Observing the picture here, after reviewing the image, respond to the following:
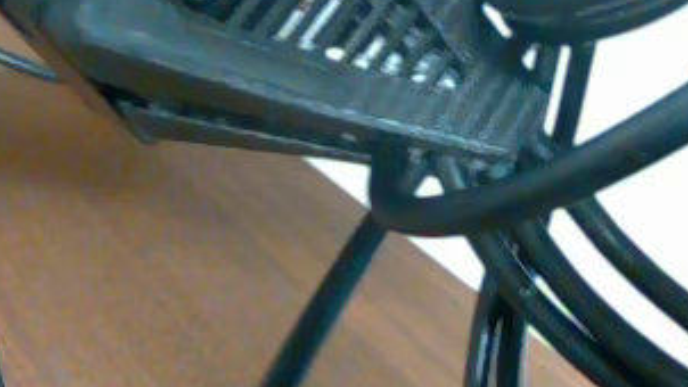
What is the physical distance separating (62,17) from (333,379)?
538 mm

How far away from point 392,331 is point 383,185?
56.8cm

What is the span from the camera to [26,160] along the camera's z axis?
0.809 meters

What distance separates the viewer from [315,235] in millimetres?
793

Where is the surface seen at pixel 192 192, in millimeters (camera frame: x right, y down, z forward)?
(-165, -3, 818)

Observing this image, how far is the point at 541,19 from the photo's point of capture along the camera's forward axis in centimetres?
12.6

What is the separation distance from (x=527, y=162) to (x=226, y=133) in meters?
0.059

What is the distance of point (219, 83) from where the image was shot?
123 mm

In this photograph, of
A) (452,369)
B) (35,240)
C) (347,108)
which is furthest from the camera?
(35,240)

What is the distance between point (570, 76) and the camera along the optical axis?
0.134 meters

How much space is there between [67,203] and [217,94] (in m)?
0.679

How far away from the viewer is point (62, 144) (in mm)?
851

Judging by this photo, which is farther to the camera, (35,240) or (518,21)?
(35,240)

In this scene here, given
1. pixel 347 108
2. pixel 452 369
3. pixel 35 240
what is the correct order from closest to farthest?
pixel 347 108, pixel 452 369, pixel 35 240

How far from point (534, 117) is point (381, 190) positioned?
0.030 m

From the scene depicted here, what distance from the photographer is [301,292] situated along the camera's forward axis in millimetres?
708

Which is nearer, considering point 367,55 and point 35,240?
point 367,55

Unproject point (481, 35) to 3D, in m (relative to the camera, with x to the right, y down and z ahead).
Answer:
(0.025, -0.029, 0.131)

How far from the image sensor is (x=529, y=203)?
0.367 feet

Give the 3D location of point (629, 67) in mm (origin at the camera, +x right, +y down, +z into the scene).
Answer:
(230, -102, 580)

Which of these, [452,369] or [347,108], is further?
[452,369]

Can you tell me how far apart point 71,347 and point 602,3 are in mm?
567

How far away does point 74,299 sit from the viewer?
0.645 m
